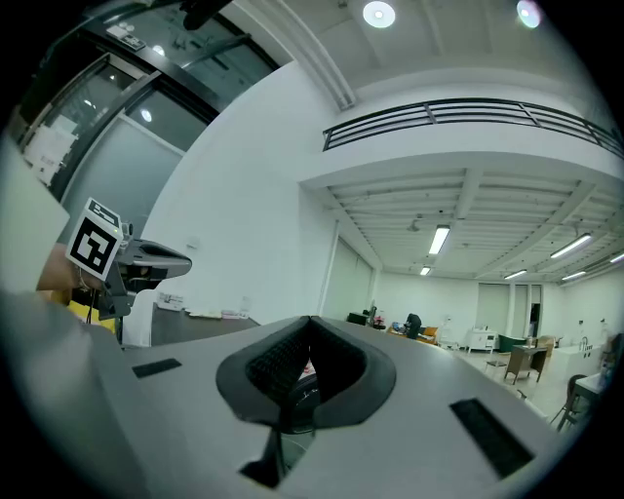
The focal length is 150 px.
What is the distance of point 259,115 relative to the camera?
1.24 m

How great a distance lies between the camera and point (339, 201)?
244.8 centimetres

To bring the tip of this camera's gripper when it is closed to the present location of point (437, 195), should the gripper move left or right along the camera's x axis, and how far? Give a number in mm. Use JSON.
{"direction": "right", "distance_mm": 1706}

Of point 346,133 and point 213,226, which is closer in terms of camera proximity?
point 213,226

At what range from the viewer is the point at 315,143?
206.1 centimetres

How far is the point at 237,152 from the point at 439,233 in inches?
109.03

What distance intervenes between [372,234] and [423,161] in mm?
2359

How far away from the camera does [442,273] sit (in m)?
4.16

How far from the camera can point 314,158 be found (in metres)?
1.80

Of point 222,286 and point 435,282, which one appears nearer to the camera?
point 222,286

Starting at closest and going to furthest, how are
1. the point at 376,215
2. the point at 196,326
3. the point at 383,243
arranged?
the point at 196,326 → the point at 376,215 → the point at 383,243

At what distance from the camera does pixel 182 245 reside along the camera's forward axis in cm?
86.9

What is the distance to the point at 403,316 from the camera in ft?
15.34

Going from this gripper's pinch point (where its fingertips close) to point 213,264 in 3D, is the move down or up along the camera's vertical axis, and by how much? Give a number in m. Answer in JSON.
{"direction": "down", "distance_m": 0.093}

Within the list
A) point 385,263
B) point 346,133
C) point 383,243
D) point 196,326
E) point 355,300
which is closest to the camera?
point 196,326

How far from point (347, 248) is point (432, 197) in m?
2.15

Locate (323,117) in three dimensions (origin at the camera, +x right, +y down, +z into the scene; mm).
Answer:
(203, -2408, 2215)

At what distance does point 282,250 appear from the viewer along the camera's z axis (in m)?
1.66

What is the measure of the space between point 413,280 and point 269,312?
217.16 inches

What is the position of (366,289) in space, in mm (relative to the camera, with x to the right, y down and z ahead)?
(1929, 1558, 4991)

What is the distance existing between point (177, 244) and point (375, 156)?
1.86 m

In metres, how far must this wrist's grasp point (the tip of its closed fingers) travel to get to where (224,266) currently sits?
1.27

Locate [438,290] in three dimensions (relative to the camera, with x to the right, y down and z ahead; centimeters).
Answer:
(456.8, 161.1, 425.9)

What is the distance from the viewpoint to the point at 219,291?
1.10 metres

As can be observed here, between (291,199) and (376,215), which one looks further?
(376,215)

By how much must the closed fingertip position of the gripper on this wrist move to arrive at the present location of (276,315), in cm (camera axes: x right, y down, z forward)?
(-41.3, 75.2, 149.8)

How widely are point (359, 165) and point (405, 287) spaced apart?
5311mm
